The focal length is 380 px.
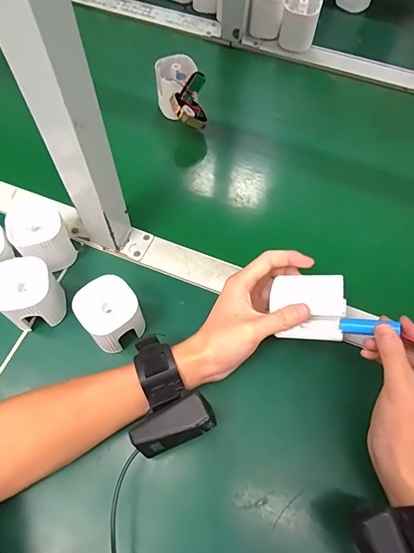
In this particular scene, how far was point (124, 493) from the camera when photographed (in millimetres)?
347

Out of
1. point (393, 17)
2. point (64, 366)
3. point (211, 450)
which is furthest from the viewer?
point (393, 17)

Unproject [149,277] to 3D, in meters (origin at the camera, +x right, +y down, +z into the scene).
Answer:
(-0.067, 0.001, 0.450)

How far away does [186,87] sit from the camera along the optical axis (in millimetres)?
521

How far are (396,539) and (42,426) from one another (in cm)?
28.2

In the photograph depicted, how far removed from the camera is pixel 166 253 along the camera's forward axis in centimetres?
45.8

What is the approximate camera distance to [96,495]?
343 millimetres

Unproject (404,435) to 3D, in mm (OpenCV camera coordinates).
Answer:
(152, 123, 294)

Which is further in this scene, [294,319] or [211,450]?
[211,450]

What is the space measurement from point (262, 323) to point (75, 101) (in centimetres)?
22.8

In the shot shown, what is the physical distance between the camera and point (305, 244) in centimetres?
71.5

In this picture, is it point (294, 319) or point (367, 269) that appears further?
point (367, 269)

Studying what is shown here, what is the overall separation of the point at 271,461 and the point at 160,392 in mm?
133

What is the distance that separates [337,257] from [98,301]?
1.525ft

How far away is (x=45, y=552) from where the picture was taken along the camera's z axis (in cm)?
31.6

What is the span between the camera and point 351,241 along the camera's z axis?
672 mm

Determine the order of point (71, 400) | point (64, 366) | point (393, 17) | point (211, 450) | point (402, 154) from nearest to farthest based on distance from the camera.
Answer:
1. point (71, 400)
2. point (211, 450)
3. point (64, 366)
4. point (402, 154)
5. point (393, 17)

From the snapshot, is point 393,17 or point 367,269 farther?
point 393,17

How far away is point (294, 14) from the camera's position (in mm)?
611

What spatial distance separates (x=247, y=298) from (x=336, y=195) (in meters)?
0.417

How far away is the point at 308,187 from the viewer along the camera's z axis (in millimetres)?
706

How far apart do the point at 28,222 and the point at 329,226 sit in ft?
1.649

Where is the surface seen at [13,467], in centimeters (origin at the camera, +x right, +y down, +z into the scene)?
(-15.1, 14.8, 29.8)
